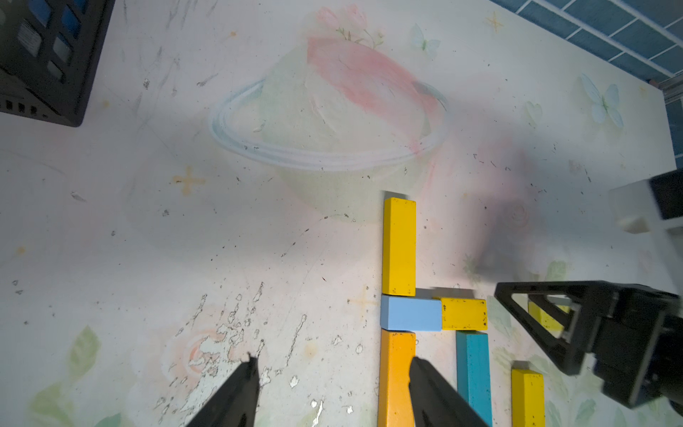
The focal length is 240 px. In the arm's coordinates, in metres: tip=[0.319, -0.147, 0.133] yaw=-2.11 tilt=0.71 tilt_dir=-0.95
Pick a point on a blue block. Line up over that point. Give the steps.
Blue block: at (406, 313)
Spot straight below the gripper: (289, 313)
Gap right in the image: about 0.107 m
Gap up in the image: about -0.004 m
Image right, in the arm's axes = (cos(yaw), sin(yaw)) = (cos(-2.11), sin(-2.11)) = (-0.513, -0.858)
Image up, in the arm's axes = (-sin(yaw), cos(yaw)) = (0.858, -0.513)
Move = gap right * image right + gap up * image up = 0.107 * (-0.513, -0.858) + (-0.004) * (0.858, -0.513) = (-0.058, -0.090) m
New position = tip + move = (0.319, -0.147) + (-0.058, -0.090) = (0.261, -0.237) m
Length of the move = sqrt((-0.058)^2 + (-0.090)^2) = 0.107 m
Lined up before moving (within 0.02 m)? 0.107 >= 0.02, so no
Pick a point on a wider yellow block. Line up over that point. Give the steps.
Wider yellow block: at (527, 380)
Spot straight below the gripper: (289, 313)
Gap right in the image: about 0.256 m
Gap up in the image: about -0.077 m
Image right, in the arm's axes = (cos(yaw), sin(yaw)) = (cos(-2.11), sin(-2.11)) = (-0.513, -0.858)
Image up, in the arm's axes = (-sin(yaw), cos(yaw)) = (0.858, -0.513)
Move = gap right * image right + gap up * image up = 0.256 * (-0.513, -0.858) + (-0.077) * (0.858, -0.513) = (-0.197, -0.180) m
New position = tip + move = (0.319, -0.147) + (-0.197, -0.180) = (0.122, -0.327) m
Length of the move = sqrt((-0.197)^2 + (-0.180)^2) = 0.267 m
Lined up before moving (within 0.02 m)? 0.267 >= 0.02, so no
